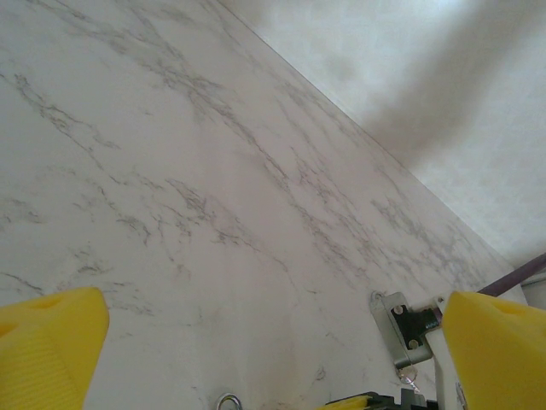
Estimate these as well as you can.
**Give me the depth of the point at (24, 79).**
Estimated at 23.1cm.

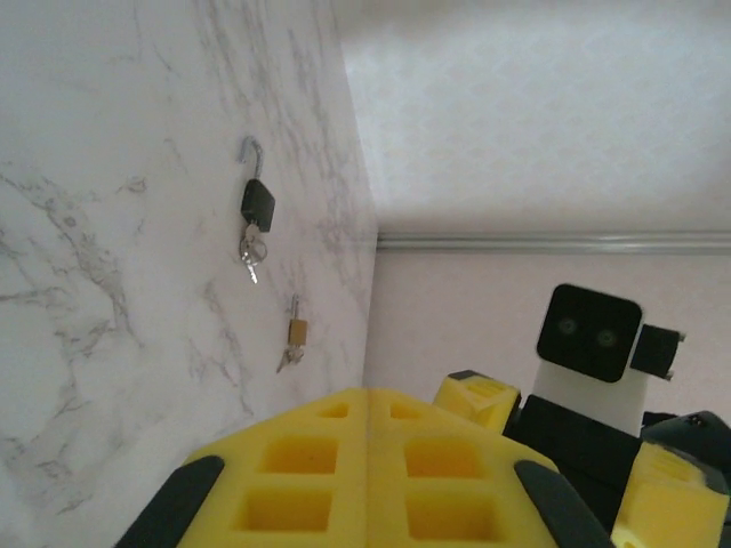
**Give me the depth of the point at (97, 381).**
Estimated at 19.0cm.

